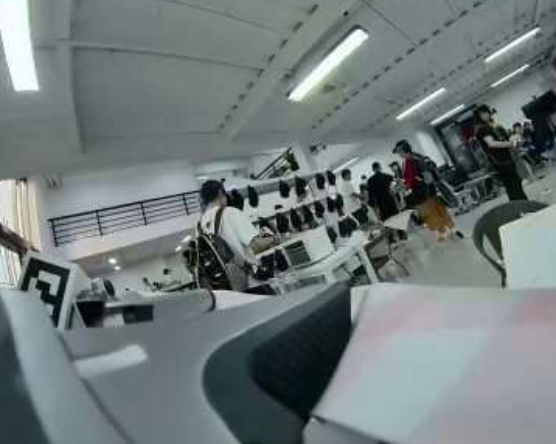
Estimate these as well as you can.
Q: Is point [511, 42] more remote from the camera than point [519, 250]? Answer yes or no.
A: Yes.
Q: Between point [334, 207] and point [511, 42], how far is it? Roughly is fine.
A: 15 ft.
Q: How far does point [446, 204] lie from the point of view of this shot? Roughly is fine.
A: 9 ft.
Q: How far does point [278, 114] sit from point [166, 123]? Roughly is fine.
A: 5 ft.
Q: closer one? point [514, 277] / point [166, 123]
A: Point [514, 277].
